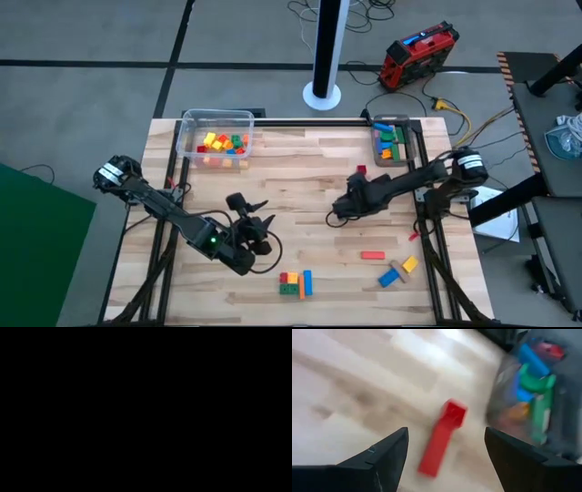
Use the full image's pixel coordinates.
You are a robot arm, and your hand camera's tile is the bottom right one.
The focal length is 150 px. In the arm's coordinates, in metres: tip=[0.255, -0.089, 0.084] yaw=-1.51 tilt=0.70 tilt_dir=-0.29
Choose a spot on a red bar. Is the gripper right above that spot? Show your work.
Red bar: at (441, 437)
Where the gripper would land: (422, 443)
Gap right in the picture ≈ 0.023 m
Gap up in the picture ≈ 0.008 m
Picture right, in the arm's axes = (cos(yaw), sin(yaw)) = (cos(-1.51), sin(-1.51)) = (0.061, -0.998)
Picture up, in the arm's axes = (-sin(yaw), cos(yaw)) = (0.998, 0.061)
Move = gap right * picture right + gap up * picture up = 0.023 * (0.061, -0.998) + 0.008 * (0.998, 0.061) = (0.009, -0.022) m
Goal = tip + move = (0.255, -0.089) + (0.009, -0.022) = (0.264, -0.111) m
Length of the move = sqrt(0.009^2 + (-0.022)^2) = 0.024 m
Lined up (within 0.02 m)? 0.024 >= 0.02, so no
